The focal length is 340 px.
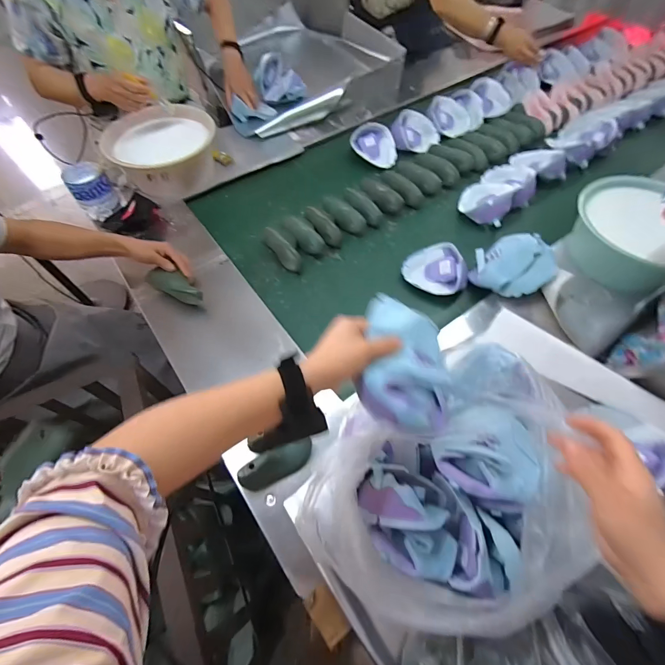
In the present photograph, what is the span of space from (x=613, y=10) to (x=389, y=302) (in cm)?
220.0

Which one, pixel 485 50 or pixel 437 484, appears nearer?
pixel 437 484

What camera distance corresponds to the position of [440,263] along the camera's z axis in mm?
877

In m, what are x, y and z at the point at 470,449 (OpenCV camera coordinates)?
(0.198, 0.167, 0.492)

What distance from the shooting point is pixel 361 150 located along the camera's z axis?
1134 millimetres

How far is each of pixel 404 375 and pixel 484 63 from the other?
187.7 cm

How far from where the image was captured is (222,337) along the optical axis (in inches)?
30.46

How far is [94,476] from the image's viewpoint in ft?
0.837

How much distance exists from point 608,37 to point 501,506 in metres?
2.158

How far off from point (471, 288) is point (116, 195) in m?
1.029

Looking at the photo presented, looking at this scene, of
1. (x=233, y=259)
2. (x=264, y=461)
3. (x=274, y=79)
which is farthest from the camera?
(x=274, y=79)

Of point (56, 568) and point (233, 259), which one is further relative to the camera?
point (233, 259)

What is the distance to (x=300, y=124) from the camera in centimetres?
118.3

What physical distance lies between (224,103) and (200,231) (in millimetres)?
552

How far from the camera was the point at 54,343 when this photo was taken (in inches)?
31.83

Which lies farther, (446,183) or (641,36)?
(641,36)

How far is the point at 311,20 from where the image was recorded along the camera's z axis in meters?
1.610

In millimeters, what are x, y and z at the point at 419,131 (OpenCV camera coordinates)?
(295, -681, 1167)

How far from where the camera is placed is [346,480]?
0.503m

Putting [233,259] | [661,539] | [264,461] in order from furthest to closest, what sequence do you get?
[233,259] → [264,461] → [661,539]

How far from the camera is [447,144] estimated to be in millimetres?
1159

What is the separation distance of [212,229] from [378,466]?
0.792 meters

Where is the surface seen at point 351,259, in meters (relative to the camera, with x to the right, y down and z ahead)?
(0.050, -0.195, 0.920)
